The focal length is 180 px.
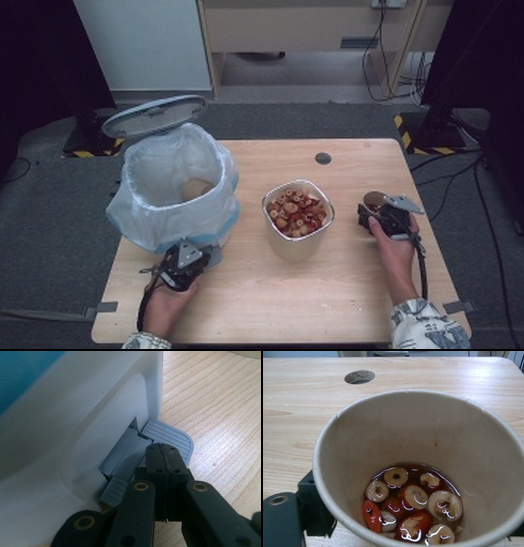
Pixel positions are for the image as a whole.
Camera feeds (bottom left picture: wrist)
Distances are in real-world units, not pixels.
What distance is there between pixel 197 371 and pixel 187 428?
64 mm

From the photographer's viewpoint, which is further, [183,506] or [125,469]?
[125,469]

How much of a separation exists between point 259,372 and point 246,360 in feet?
0.06

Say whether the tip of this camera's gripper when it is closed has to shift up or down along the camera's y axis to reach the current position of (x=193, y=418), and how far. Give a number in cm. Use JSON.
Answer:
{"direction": "up", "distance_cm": 3.2}

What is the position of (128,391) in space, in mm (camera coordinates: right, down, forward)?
(-1, -27, 84)

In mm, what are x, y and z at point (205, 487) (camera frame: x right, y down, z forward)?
(29, 15, 67)

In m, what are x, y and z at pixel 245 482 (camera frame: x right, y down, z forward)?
(0.074, 0.021, 0.108)

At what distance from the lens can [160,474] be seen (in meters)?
0.07

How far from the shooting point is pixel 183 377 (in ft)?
0.52

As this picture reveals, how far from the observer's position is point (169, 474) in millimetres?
74

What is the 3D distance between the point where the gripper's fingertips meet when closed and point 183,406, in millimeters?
58

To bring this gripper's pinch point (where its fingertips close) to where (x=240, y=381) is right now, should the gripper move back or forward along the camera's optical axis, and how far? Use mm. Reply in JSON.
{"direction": "forward", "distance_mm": 34}

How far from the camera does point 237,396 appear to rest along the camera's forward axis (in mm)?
140

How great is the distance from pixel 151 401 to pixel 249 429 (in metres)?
0.08

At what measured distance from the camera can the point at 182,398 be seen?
14.7 cm

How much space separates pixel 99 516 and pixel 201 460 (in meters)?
0.09

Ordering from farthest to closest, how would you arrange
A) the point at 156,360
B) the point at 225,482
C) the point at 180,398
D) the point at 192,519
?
the point at 180,398 → the point at 225,482 → the point at 156,360 → the point at 192,519

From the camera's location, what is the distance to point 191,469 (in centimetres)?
11.7

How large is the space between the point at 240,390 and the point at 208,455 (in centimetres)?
6.9

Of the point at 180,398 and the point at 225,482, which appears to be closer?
the point at 225,482

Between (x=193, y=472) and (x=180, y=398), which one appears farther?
(x=180, y=398)

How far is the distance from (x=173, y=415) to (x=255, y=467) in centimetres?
6.8

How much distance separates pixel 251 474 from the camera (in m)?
0.11

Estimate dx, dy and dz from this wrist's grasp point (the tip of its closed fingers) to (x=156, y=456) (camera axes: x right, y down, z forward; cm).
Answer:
(-0.4, -0.4, -2.8)

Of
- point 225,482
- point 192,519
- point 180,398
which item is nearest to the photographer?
point 192,519

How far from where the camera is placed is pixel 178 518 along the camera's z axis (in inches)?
3.07

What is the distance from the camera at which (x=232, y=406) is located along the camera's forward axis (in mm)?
136
